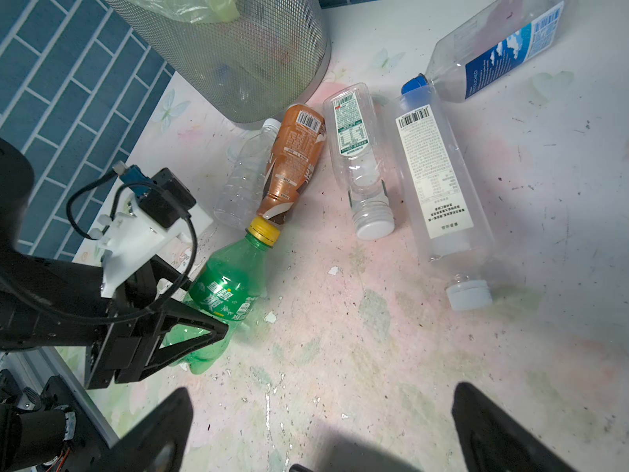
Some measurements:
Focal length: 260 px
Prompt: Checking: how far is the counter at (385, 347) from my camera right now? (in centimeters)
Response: 25.6

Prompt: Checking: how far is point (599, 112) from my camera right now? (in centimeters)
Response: 24.8

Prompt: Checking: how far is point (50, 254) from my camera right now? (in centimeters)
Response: 58.0

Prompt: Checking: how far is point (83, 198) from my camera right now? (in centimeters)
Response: 60.7

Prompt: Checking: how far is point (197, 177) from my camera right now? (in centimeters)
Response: 47.8

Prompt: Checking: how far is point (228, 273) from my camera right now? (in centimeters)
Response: 24.4

